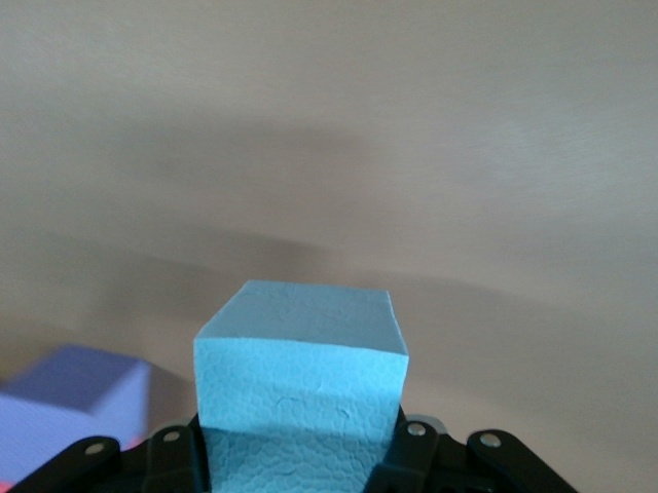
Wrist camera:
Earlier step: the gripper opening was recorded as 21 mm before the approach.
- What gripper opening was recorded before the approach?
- The recorded gripper opening was 21 mm.
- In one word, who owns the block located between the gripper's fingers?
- Unknown
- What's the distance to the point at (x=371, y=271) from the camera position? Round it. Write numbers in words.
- Twenty-four centimetres.
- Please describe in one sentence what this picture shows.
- A black robotic gripper is around a light blue block with a textured surface, while a purple block sits to the left against a plain greyish-beige surface.
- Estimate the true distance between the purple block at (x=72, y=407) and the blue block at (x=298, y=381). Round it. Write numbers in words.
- Eighteen centimetres.
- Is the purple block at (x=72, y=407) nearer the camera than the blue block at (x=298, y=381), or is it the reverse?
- The blue block.
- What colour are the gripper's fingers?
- The gripper's fingers are black.
